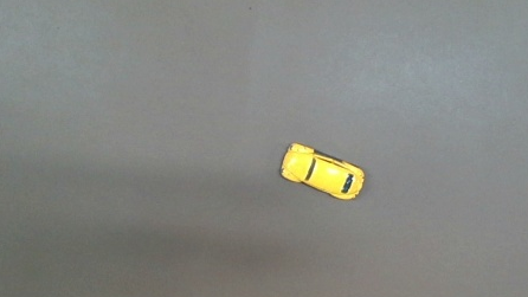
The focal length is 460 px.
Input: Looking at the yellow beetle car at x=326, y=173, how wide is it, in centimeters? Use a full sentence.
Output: Side to side, the width of the yellow beetle car at x=326, y=173 is about 4.5 cm.
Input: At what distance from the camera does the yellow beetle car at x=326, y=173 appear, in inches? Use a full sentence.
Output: In this image, the depth of the yellow beetle car at x=326, y=173 is roughly 22.3 in.
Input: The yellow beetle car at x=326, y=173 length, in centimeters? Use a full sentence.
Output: End to end, the yellow beetle car at x=326, y=173 spans about 10.3 cm.
